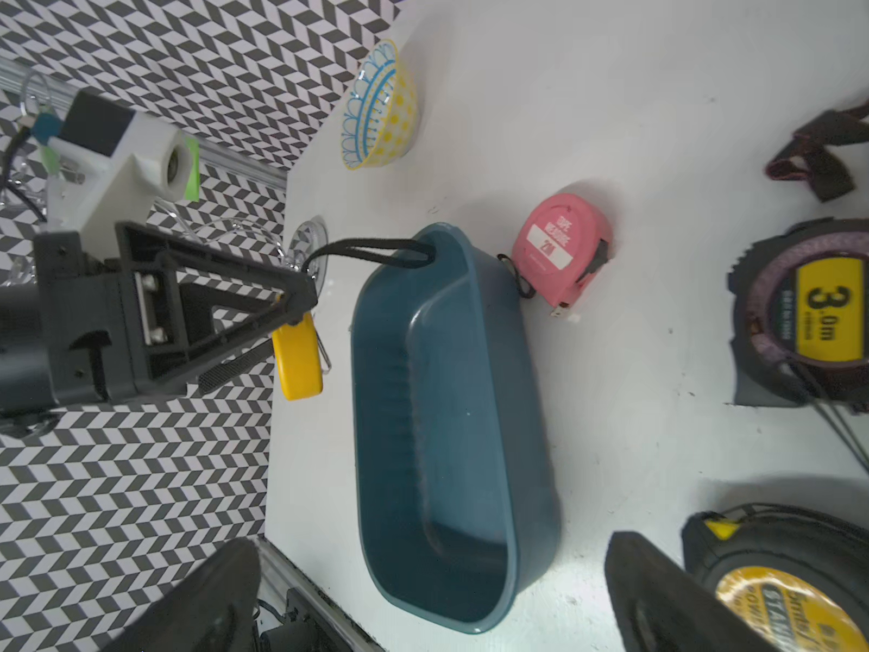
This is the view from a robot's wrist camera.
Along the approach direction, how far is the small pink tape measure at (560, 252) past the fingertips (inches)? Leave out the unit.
6.2
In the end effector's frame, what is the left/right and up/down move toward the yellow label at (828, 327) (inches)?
right 5.5 and up 1.4
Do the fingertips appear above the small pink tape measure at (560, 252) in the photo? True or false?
false
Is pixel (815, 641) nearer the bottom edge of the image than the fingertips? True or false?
true
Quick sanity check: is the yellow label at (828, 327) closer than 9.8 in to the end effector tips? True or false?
true
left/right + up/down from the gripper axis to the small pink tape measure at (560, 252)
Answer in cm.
right 9.0 and up 3.2
